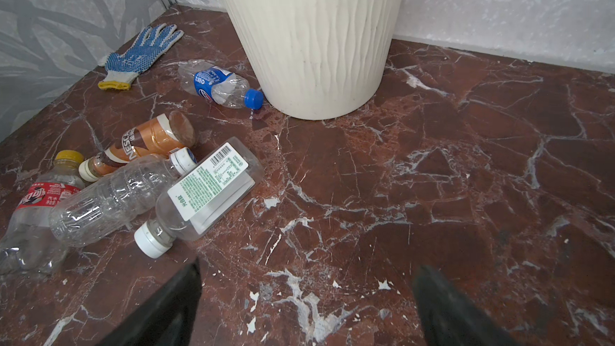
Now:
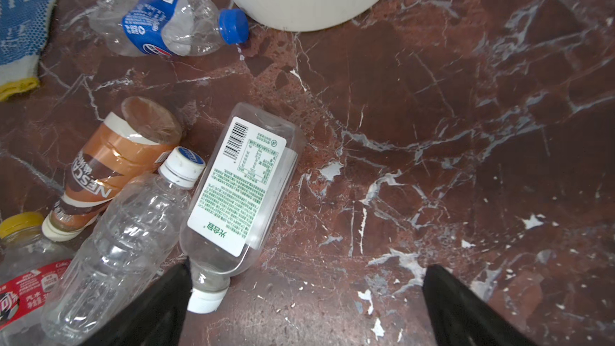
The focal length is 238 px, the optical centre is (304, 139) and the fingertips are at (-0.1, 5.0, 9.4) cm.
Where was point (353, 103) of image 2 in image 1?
[302, 166]
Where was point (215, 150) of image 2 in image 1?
[206, 156]
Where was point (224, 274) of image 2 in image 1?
[172, 230]
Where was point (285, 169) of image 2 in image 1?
[240, 182]
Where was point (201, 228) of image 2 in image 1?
[174, 197]
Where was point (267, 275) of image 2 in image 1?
[197, 256]
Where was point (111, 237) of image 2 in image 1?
[123, 178]
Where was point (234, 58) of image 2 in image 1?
[247, 116]
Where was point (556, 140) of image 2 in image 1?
[416, 235]
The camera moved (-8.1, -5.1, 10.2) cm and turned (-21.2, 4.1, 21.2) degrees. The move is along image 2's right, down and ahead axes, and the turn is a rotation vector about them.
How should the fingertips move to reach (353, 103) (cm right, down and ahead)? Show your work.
Same point in image 1: (302, 166)
Lens distortion: small
Without the rotation = (302, 166) rotated by (21.2, -4.1, -21.2) degrees = (278, 81)
Disparity in x = 278 - 353 = -75 px
Pixels from centre = 278 - 304 = -26 px
Depth = (focal length * move right - pixels from centre * move ahead) / disparity = (238 * (-8.1) - (-26) * 10.2) / (-75) = (-1927.8 - (-265.2)) / (-75) = -1662.6 / (-75) = 22.2 cm
Right of the camera: about 4.6 cm
Down from the camera: about -3.2 cm
Offset = (right, down, depth) - fingertips = (4.6, -3.2, 22.2) - (-0.1, 5.0, 9.4) = (4.7, -8.2, 12.8) cm
Between the fingers? no
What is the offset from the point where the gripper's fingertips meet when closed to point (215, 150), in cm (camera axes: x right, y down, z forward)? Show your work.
Same point in image 1: (206, 156)
Lens distortion: small
Without the rotation = (206, 156) rotated by (21.2, -4.1, -21.2) degrees = (181, 107)
Disparity in y = 107 - 150 = -43 px
Pixels from centre = 107 - 139 = -32 px
Depth = (focal length * move down - pixels from centre * move ahead) / disparity = (238 * (-5.1) - (-32) * 10.2) / (-43) = (-1213.8 - (-326.4)) / (-43) = -887.4 / (-43) = 20.6 cm
Right of the camera = (x - centre x) * depth / focal length = (215 - 304) * 20.6 / 238 = -7.7 cm
Down from the camera = (y - centre y) * depth / focal length = (150 - 139) * 20.6 / 238 = 1.0 cm
Offset = (right, down, depth) - fingertips = (-7.7, 1.0, 20.6) - (-0.1, 5.0, 9.4) = (-7.6, -4.0, 11.2) cm
Between the fingers? no
